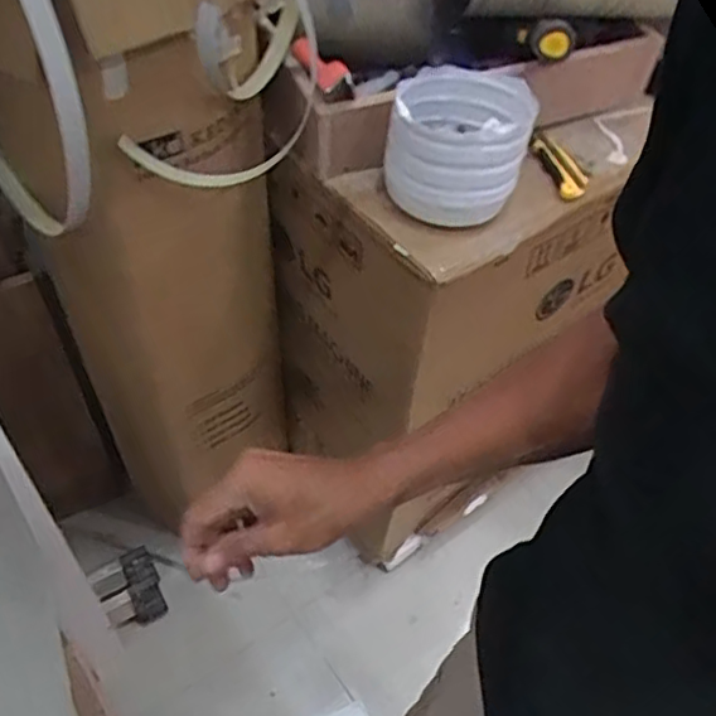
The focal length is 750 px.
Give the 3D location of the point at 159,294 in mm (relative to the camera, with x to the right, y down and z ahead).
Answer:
(-286, -92, 1083)

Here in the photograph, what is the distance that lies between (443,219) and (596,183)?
267mm

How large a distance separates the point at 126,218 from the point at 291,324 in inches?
16.84

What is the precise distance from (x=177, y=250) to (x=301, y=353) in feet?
1.216

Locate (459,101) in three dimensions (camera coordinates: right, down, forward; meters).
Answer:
(0.133, -0.337, 0.989)

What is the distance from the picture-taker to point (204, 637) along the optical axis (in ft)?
5.025

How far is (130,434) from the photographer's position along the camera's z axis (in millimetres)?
1246

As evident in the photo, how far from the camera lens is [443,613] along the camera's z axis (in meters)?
1.556

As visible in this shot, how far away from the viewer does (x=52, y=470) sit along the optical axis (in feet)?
5.135

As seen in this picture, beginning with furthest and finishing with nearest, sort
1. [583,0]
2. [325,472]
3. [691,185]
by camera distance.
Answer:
[583,0]
[691,185]
[325,472]

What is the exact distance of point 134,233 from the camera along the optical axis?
946 mm

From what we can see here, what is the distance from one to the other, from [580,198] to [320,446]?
69.5 centimetres

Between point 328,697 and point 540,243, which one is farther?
point 328,697

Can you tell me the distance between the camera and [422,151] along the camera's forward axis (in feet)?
3.010

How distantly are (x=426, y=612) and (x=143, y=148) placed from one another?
109.8 cm

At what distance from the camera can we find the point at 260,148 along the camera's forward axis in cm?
104.2

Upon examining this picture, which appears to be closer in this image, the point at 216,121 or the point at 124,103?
the point at 124,103

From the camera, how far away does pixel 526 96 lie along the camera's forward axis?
3.104 ft

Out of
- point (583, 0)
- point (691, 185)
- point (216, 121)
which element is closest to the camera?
point (691, 185)

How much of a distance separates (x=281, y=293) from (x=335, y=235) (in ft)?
0.598

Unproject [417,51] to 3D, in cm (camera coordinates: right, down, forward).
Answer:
(9.2, -47.4, 116.2)

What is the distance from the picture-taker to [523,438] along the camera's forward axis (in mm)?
551

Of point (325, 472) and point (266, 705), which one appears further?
point (266, 705)
